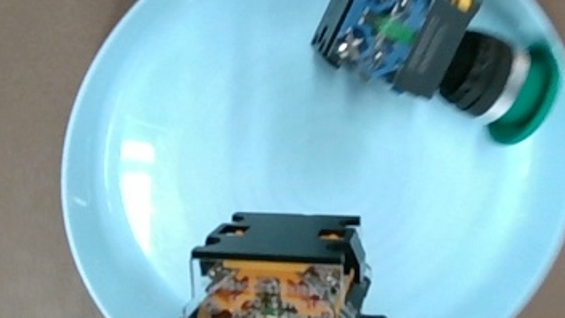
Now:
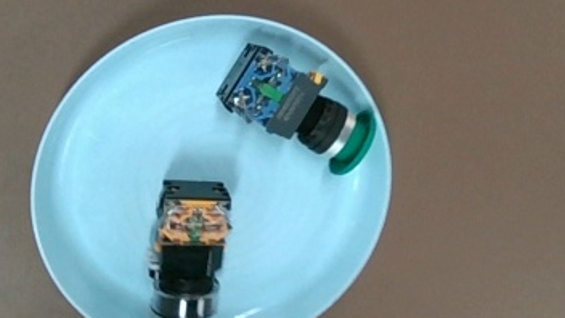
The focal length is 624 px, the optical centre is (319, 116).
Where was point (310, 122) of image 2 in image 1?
[459, 71]
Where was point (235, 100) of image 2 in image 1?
[340, 48]
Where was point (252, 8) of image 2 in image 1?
out of view
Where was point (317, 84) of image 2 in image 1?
[463, 10]
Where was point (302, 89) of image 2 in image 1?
[442, 20]
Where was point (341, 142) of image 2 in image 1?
[508, 97]
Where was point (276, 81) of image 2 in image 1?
[402, 12]
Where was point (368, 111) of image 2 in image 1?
[542, 43]
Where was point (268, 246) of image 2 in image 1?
[407, 250]
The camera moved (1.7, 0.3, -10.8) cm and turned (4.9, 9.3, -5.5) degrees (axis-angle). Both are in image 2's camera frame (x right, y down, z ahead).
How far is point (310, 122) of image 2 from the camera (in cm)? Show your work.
Same point in image 1: (459, 71)
Lens distortion: small
Without the rotation = (459, 71) rotated by (-4.9, -9.3, 5.5) degrees = (356, 133)
Disparity in x = 356 - 310 = 46 px
Pixels from centre = 356 - 319 = 37 px
Depth = (focal length * move right - pixels from centre * move ahead) / disparity = (624 * 1.7 - 37 * (-10.8)) / 46 = (1060.8 - (-399.6)) / 46 = 1460.4 / 46 = 31.7 cm
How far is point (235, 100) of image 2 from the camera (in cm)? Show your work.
Same point in image 1: (340, 48)
Lens distortion: small
Without the rotation = (340, 48) rotated by (-4.9, -9.3, 5.5) degrees = (242, 99)
Disparity in x = 242 - 235 = 7 px, too small to triangulate
Depth: about 30.2 cm
